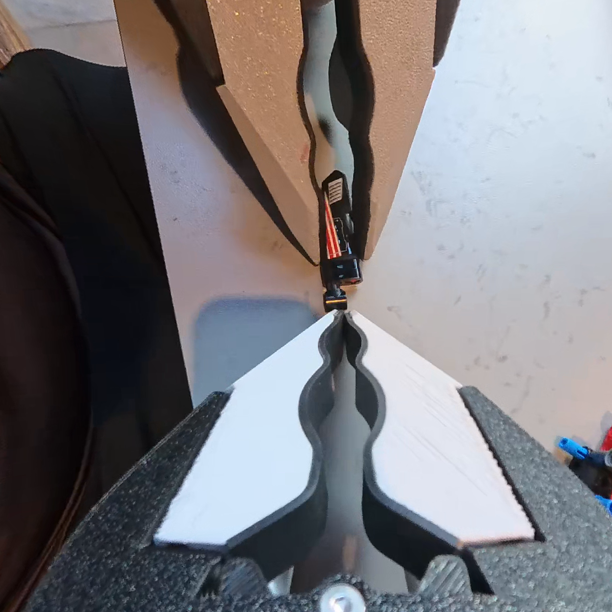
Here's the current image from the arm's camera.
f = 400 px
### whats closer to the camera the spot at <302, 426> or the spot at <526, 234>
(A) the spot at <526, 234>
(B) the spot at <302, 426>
(B)

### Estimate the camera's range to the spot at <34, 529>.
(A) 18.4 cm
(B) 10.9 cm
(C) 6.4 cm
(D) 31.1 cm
(A)

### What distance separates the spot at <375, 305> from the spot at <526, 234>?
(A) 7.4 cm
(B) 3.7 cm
(A)

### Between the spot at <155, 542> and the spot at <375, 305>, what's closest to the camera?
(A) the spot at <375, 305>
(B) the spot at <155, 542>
(B)

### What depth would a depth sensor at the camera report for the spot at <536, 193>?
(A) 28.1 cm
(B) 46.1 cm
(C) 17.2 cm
(C)

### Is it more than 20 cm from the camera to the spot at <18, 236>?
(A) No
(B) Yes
(B)

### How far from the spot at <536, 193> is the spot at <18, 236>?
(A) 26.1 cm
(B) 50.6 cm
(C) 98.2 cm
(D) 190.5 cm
(A)

